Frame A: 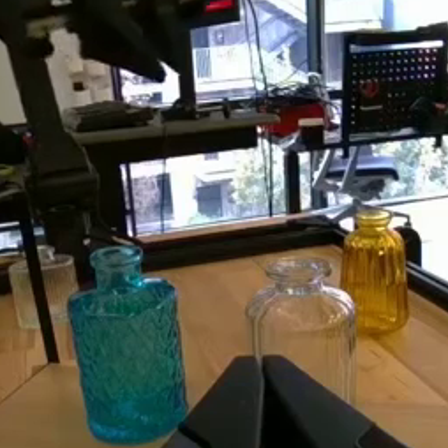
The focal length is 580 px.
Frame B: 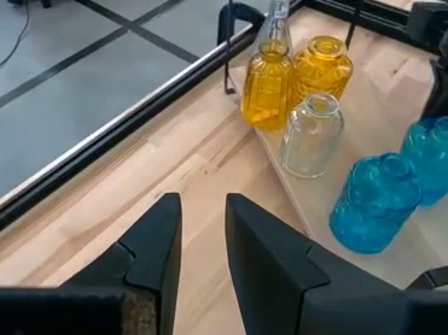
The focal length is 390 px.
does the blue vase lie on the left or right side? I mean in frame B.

right

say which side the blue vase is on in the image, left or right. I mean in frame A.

left

